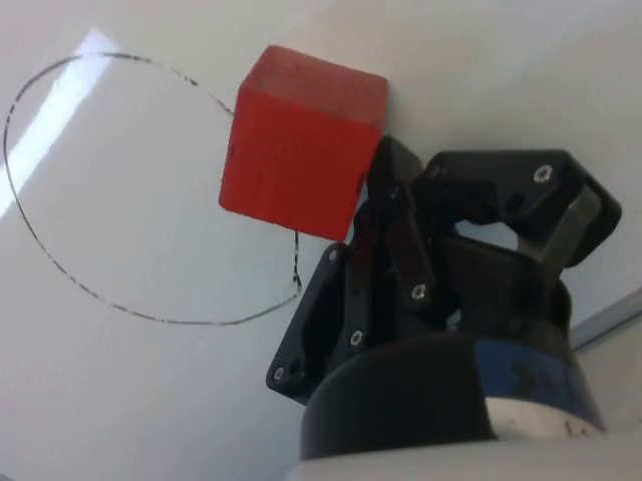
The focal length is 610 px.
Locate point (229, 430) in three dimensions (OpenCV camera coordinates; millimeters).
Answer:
(-58, 110, 377)

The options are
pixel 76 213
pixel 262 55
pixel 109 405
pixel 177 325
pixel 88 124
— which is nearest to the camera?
pixel 262 55

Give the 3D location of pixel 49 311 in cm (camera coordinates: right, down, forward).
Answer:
(-15.0, 3.3, 33.7)

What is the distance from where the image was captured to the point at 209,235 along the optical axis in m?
0.29

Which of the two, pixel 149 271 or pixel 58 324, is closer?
pixel 149 271

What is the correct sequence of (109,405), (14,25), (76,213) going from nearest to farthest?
(14,25), (76,213), (109,405)

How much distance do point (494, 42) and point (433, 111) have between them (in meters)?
0.03

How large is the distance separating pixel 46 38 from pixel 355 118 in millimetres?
137

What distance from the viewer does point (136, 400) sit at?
0.37m

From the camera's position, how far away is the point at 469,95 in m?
0.24

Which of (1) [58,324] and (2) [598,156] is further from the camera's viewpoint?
(1) [58,324]

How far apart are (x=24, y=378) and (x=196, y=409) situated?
0.11 meters

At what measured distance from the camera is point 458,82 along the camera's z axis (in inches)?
9.29

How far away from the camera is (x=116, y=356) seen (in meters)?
0.35

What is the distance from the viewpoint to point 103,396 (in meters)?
0.37

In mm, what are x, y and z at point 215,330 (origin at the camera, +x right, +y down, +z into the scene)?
(-58, 43, 329)

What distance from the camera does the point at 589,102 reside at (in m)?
0.23

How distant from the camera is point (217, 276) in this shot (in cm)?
30.7

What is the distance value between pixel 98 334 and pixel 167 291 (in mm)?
57

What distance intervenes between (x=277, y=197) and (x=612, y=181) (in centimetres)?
14.3

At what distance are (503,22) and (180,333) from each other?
22.1 cm

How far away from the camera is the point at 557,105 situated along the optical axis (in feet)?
0.78

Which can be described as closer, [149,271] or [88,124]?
[88,124]
